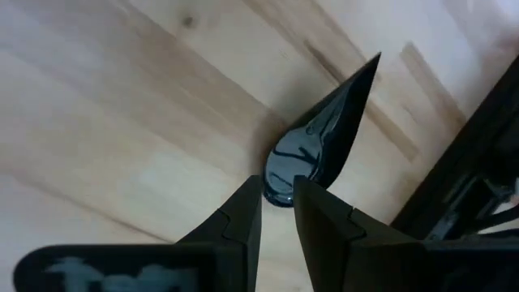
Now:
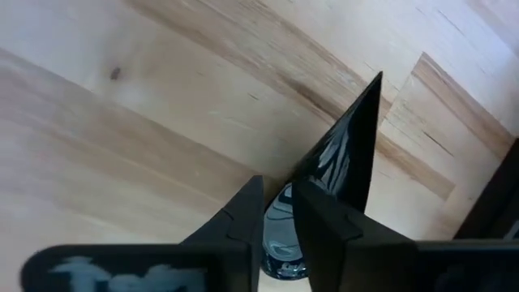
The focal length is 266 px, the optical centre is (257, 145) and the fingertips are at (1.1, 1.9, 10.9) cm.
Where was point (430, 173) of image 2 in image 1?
[402, 138]
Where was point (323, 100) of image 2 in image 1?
[331, 66]
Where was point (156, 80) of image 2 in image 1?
[216, 31]
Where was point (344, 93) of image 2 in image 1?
[348, 63]
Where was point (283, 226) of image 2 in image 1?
[285, 163]
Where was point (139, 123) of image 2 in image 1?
[198, 62]
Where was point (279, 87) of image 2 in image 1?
[301, 50]
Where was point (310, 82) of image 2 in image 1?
[324, 50]
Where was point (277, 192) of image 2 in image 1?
[284, 133]
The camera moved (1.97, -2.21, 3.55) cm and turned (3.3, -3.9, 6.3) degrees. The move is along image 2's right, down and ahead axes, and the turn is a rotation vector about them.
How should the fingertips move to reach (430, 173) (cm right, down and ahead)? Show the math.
In image 1: (402, 138)
Lens distortion: small
Without the rotation = (402, 138) rotated by (-3.3, 3.9, -6.3) degrees = (425, 136)
Parallax in y = 136 - 173 = -37 px
Pixels from centre = 136 - 145 = -9 px
Depth = (focal length · move down - pixels from centre · move ahead) / parallax = (266 · (-2.21) - (-9) · 3.55) / (-37) = (-587.86 - (-31.95)) / (-37) = -555.91 / (-37) = 15.0 cm
Right of the camera = (x - centre x) · depth / focal length = (430 - 257) · 15.0 / 266 = 9.8 cm
Down from the camera = (y - centre y) · depth / focal length = (173 - 145) · 15.0 / 266 = 1.6 cm
Offset = (right, down, depth) - fingertips = (9.8, 1.6, 15.0) - (1.1, 1.9, 10.9) = (8.7, -0.3, 4.1) cm
If I closed now, would that point be between the fingertips? no
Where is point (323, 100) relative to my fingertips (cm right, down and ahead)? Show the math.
In image 1: (331, 66)
Lens distortion: small
Without the rotation = (331, 66) rotated by (-3.3, 3.9, -6.3) degrees = (341, 72)
Parallax in y = 72 - 100 = -28 px
Pixels from centre = 72 - 145 = -73 px
Depth = (focal length · move down - pixels from centre · move ahead) / parallax = (266 · (-2.21) - (-73) · 3.55) / (-28) = (-587.86 - (-259.15)) / (-28) = -328.71 / (-28) = 11.7 cm
Right of the camera = (x - centre x) · depth / focal length = (323 - 257) · 11.7 / 266 = 2.9 cm
Down from the camera = (y - centre y) · depth / focal length = (100 - 145) · 11.7 / 266 = -2.0 cm
Offset = (right, down, depth) - fingertips = (2.9, -2.0, 11.7) - (1.1, 1.9, 10.9) = (1.8, -3.9, 0.8) cm
If I closed now, would that point be between the fingertips? no
